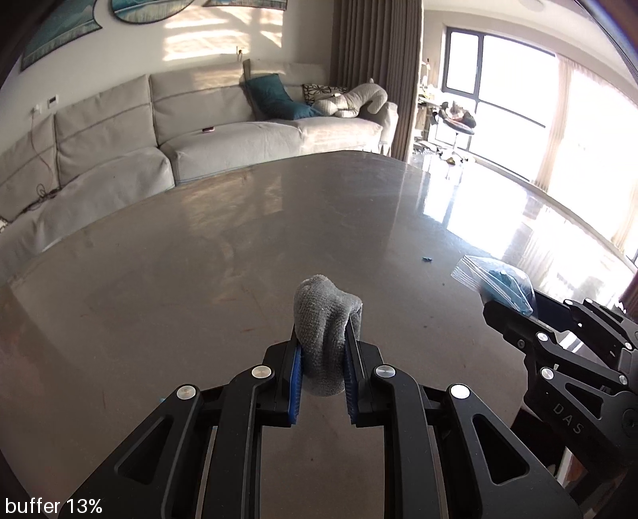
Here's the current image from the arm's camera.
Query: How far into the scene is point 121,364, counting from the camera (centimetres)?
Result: 16
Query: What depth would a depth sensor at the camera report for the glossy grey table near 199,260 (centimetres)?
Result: 28
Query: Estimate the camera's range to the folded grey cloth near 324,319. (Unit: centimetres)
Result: 10
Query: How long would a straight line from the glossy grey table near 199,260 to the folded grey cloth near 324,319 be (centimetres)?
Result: 24
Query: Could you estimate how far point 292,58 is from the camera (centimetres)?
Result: 165
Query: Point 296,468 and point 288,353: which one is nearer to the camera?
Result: point 288,353
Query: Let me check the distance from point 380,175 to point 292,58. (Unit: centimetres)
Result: 206
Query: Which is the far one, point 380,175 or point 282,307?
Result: point 380,175
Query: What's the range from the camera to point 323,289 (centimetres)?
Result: 11
